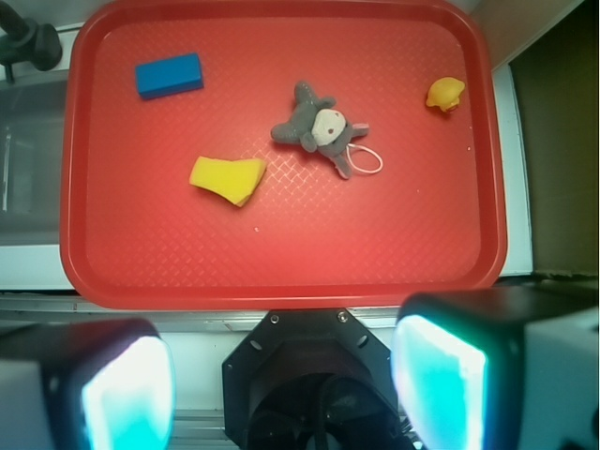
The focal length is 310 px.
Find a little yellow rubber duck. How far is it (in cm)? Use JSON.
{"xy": [446, 92], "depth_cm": 27.8}
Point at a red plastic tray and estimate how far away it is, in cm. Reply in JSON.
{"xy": [281, 271], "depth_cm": 28.8}
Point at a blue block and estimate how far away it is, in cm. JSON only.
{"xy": [168, 74], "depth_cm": 28.8}
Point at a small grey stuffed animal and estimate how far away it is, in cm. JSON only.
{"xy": [318, 127], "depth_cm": 27.5}
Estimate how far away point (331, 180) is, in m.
0.293
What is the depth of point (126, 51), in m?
0.299
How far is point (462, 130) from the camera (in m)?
0.297
